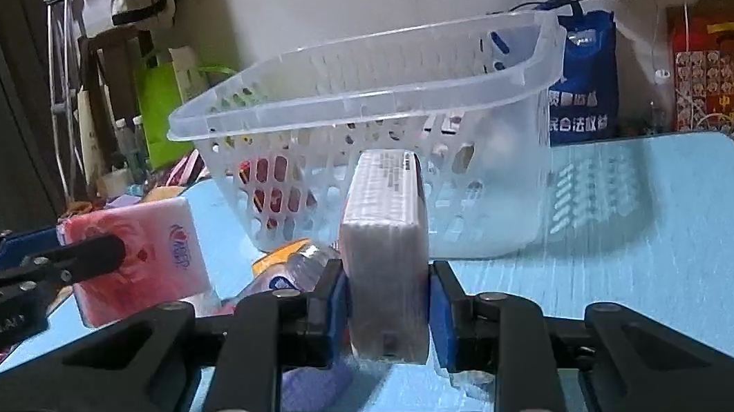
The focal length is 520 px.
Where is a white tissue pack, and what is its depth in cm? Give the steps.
Location: (387, 234)
Opposite edges: (341, 256), (428, 256)
Span in pixels = 428 - 341 = 87 px
Real span ≈ 2.1 cm
Depth = focal length × real span / span in pixels = 520 × 2.1 / 87 = 12.6 cm
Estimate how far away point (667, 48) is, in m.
0.939
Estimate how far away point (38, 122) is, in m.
2.140
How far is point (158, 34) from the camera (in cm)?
139.0
